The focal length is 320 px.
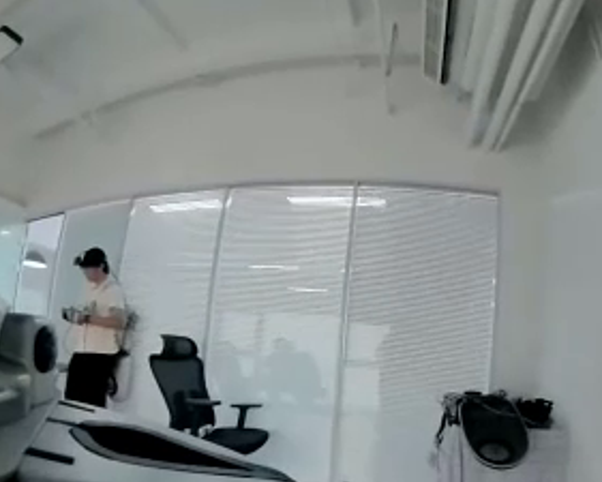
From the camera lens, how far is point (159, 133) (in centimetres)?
354.5

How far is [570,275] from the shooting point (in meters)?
1.386

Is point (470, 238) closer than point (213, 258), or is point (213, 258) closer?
point (470, 238)

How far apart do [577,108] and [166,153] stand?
3410mm

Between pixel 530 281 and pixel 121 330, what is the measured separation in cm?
321.3

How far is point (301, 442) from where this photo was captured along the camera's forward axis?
6.561 feet

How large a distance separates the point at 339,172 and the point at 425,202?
0.715 meters

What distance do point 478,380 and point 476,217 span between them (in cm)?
119.0

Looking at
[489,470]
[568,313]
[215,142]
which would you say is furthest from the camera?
[215,142]

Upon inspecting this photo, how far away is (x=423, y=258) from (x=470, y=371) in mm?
872

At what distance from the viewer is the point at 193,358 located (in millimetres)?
2194

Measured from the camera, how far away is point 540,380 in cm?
148.6

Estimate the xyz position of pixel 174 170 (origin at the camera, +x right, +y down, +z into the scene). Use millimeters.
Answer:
(-1195, -695, 3258)

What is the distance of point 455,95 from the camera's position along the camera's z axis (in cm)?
259.8

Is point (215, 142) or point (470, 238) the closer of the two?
point (470, 238)

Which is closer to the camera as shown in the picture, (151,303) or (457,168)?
(457,168)

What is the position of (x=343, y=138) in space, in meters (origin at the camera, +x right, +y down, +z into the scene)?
(0.327, -0.856, 2.777)

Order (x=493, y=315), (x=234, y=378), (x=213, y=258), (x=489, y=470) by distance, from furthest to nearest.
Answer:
(x=213, y=258), (x=234, y=378), (x=493, y=315), (x=489, y=470)

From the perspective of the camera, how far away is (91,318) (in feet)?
8.456

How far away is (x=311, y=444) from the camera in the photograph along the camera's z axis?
1.968 meters

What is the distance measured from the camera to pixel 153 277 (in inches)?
114.60

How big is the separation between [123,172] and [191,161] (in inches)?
36.16

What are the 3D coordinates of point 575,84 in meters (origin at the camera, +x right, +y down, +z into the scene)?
(1.530, -1.096, 1.561)
